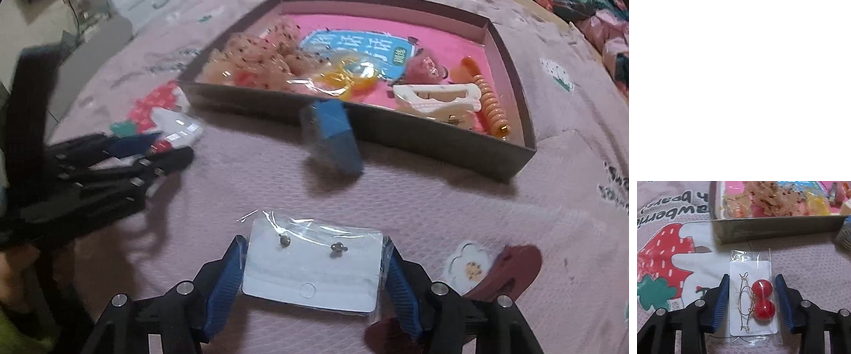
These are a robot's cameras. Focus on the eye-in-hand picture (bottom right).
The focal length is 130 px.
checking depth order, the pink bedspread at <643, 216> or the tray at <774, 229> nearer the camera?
The tray is closer to the camera.
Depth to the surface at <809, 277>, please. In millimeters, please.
Around 127 millimeters.
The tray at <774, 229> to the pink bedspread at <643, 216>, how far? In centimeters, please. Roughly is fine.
It comes to 21 centimeters.
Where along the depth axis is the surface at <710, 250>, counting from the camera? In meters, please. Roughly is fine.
Depth: 0.15 meters.
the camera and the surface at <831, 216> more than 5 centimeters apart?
Yes
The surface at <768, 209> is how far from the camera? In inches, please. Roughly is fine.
About 6 inches.
